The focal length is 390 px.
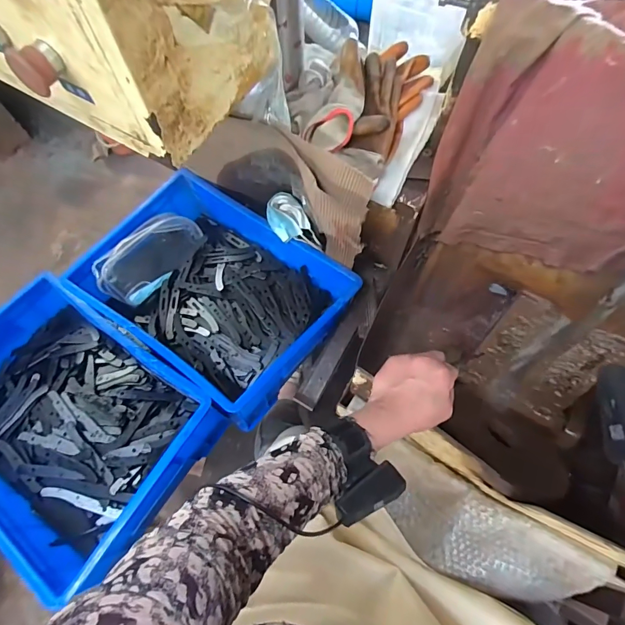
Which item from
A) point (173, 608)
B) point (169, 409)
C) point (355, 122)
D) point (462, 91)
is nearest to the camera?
point (173, 608)

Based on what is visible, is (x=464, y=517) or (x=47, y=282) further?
(x=47, y=282)

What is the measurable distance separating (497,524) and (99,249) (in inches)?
29.80

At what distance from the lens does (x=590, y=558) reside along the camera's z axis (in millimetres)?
513

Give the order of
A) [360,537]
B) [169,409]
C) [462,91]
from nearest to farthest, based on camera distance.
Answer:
[462,91], [360,537], [169,409]

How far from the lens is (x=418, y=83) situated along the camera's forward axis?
56.1 centimetres

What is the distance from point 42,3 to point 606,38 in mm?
494

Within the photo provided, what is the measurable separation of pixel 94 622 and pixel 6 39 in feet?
1.568

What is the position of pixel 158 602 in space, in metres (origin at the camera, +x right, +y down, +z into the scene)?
(-0.092, 0.173, 0.231)

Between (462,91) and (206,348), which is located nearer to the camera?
(462,91)

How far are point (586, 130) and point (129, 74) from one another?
42.7cm

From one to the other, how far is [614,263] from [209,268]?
62.4 cm

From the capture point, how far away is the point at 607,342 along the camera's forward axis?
0.515m

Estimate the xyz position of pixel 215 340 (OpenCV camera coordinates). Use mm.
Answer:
(-171, 49, 688)

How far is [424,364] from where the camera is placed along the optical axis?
0.451m

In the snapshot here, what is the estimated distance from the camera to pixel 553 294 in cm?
50.4

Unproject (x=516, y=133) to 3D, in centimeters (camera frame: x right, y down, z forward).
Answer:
(21.9, -19.2, 42.4)

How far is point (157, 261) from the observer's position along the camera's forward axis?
0.804m

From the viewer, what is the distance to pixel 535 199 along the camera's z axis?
0.439 m

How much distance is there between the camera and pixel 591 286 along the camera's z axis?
0.458m

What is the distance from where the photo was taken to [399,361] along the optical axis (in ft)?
1.534

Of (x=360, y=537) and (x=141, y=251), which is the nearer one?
(x=360, y=537)

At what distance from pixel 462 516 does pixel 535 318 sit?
290 mm
